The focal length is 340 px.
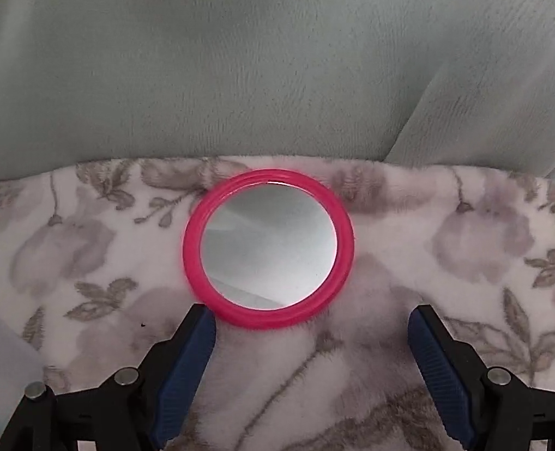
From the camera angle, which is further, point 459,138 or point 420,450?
point 459,138

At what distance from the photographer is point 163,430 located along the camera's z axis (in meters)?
0.07

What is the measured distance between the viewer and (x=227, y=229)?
0.463 feet

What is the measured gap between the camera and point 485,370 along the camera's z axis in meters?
0.07

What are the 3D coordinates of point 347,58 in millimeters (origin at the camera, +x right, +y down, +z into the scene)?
(26, -66, 118)

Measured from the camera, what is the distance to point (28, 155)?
161 millimetres

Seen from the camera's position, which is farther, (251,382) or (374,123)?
(374,123)

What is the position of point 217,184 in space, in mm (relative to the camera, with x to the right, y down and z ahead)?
(-28, -19, 153)

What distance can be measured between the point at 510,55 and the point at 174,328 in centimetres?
16.2

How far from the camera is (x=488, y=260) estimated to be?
0.433 feet

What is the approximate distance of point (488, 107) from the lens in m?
0.11

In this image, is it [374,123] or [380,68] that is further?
[374,123]

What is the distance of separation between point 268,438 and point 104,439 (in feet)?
0.18

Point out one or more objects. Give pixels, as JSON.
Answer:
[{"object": "round pink mirror", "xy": [268, 249]}]

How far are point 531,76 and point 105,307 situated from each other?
0.20m

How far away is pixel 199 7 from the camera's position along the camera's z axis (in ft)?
0.34

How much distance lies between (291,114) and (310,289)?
0.07 m

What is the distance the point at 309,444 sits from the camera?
9.1 cm
